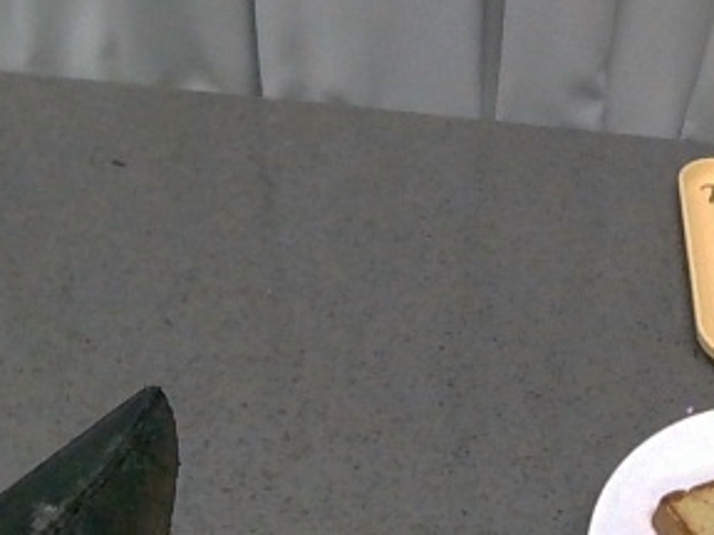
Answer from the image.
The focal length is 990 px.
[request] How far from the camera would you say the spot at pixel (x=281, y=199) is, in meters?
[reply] 0.669 meters
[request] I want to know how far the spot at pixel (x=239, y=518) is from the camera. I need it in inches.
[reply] 17.5 inches
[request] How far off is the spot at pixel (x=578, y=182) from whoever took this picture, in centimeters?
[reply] 68.5 centimeters
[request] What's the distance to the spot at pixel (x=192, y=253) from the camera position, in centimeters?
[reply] 61.6 centimeters
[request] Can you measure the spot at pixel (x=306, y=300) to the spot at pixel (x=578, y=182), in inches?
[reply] 9.0 inches
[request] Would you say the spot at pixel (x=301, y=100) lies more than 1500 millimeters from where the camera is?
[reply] no
